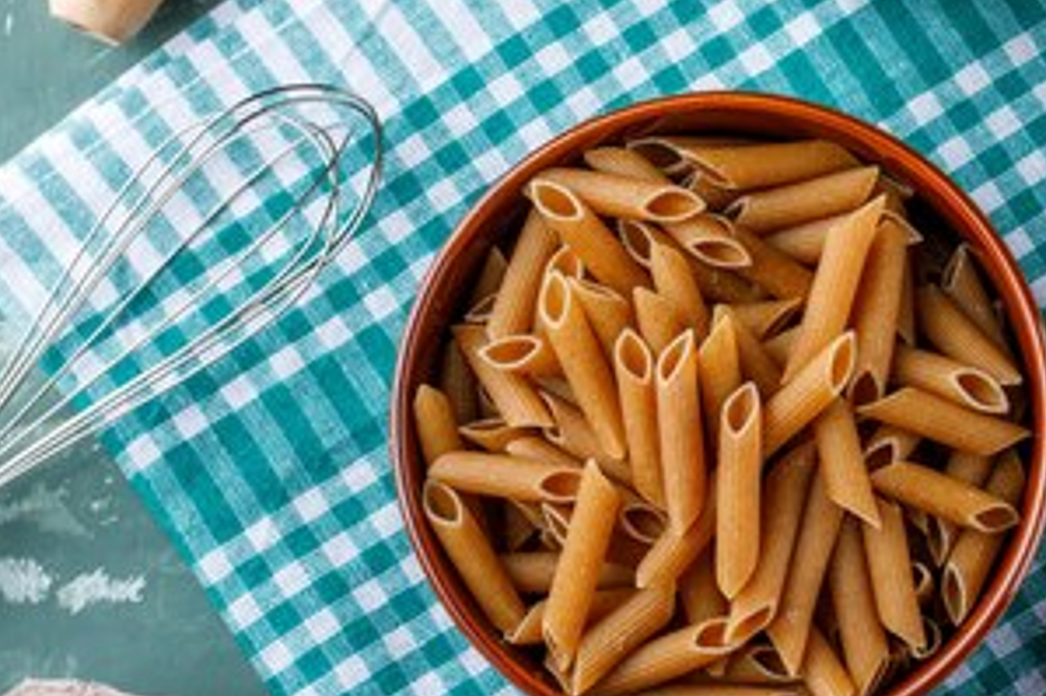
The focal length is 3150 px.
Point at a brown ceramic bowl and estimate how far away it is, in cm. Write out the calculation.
Location: (928, 211)
Opposite edges: (467, 218), (1012, 589)
Size in pixels = sqrt((1012 - 467)^2 + (589 - 218)^2) = 659 px
True size ≈ 14.0 cm
Depth = focal length * true size / size in pixels = 3150 * 14.0 / 659 = 66.9 cm
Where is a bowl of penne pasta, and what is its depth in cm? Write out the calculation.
Location: (722, 428)
Opposite edges: (484, 204), (967, 652)
Size in pixels = sqrt((967 - 484)^2 + (652 - 204)^2) = 659 px
True size ≈ 13.9 cm
Depth = focal length * true size / size in pixels = 3150 * 13.9 / 659 = 66.4 cm
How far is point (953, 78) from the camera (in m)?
0.730
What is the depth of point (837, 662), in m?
0.665
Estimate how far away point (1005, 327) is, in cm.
67.9
